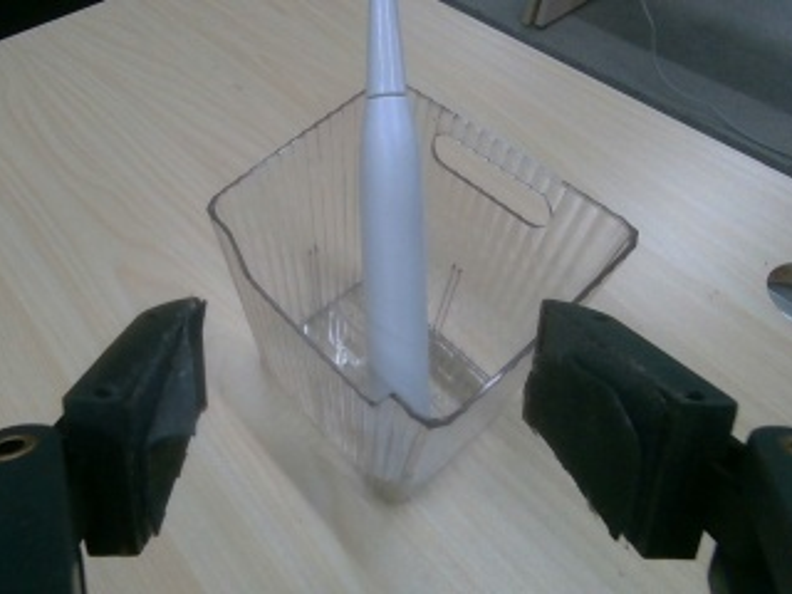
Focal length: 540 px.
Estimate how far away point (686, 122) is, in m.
1.32
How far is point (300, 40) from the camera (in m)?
0.43
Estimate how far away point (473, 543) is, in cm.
22.1
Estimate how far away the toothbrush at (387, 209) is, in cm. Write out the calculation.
Actual size ≈ 2.3 cm
Edges: (360, 211), (421, 207)
Size in the image = √((421 − 360)² + (211 − 207)²) = 61 px
Distance = focal length × actual size / size in the image = 540 × 2.3 / 61 = 20.4 cm
